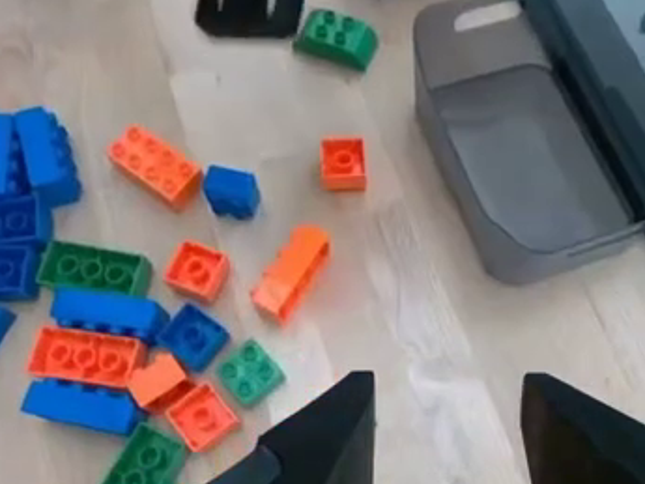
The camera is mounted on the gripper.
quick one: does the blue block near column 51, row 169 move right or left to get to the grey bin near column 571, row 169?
right
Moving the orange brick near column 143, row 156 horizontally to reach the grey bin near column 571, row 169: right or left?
right
